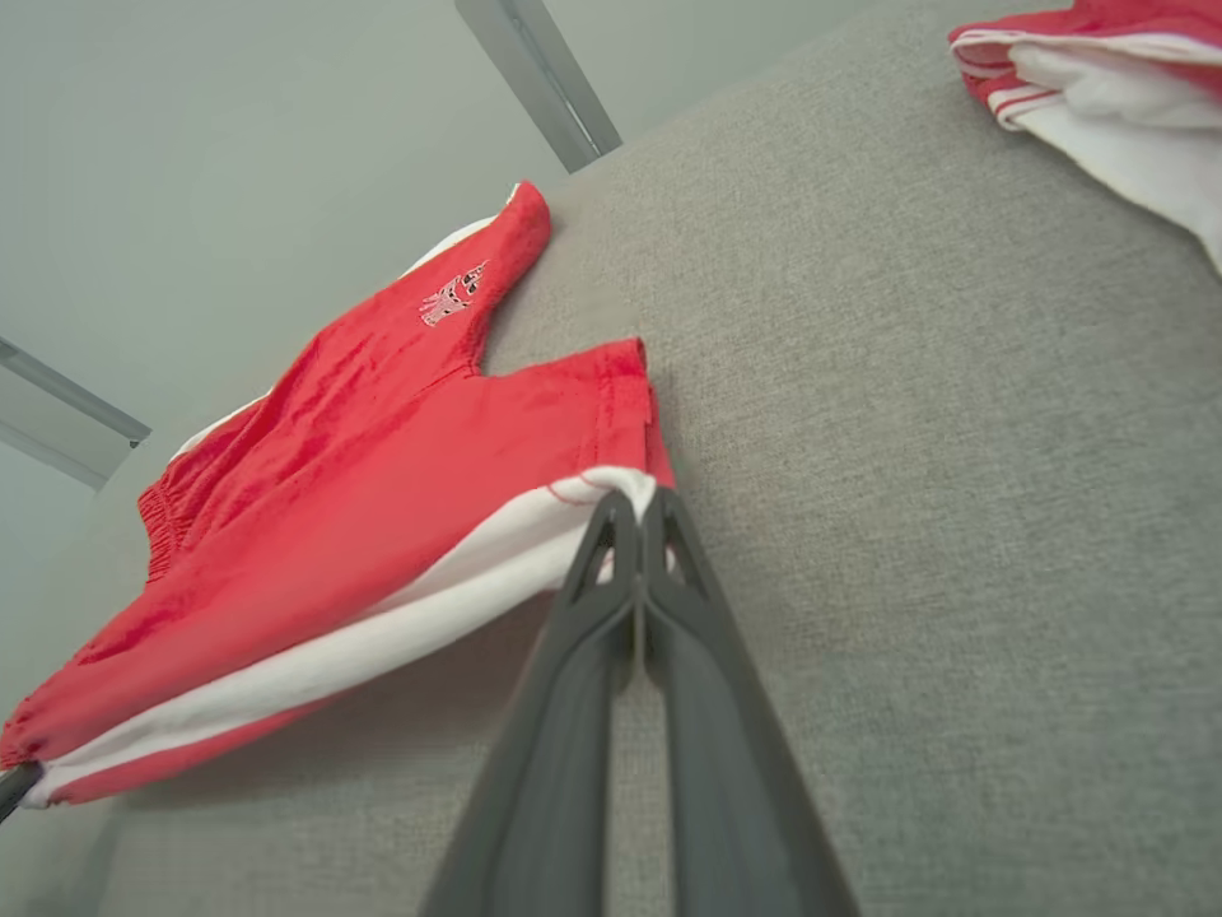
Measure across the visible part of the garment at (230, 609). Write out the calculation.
Actual size ≈ 27.9 cm
Edge pixels: (24, 761), (582, 353)
Size in the image = √((582 − 24)² + (761 − 353)²) = 691 px
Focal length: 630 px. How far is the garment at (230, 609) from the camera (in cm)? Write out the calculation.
Distance from the camera = focal length × actual size / size in the image = 630 × 27.9 / 691 = 25.4 cm
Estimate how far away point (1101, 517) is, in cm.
13.7
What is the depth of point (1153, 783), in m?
0.111
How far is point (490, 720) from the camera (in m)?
0.195
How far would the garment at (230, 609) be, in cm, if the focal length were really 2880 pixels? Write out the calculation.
Distance from the camera = focal length × actual size / size in the image = 2880 × 27.9 / 691 = 116.3 cm
